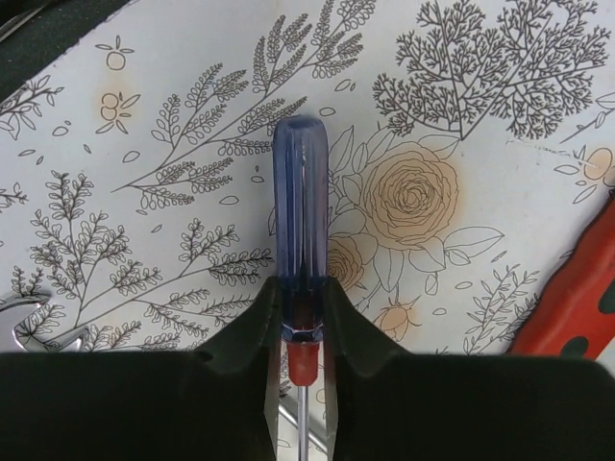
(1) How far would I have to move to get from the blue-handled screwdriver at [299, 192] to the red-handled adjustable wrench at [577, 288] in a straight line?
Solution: approx. 4.8 inches
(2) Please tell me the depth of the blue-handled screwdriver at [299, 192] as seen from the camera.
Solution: approx. 4.9 inches
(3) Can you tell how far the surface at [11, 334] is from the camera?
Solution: approx. 5.8 inches
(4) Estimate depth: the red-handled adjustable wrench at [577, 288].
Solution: approx. 6.0 inches
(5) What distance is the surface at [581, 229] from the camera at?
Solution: approx. 6.2 inches
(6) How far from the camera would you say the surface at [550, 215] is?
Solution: approx. 6.1 inches
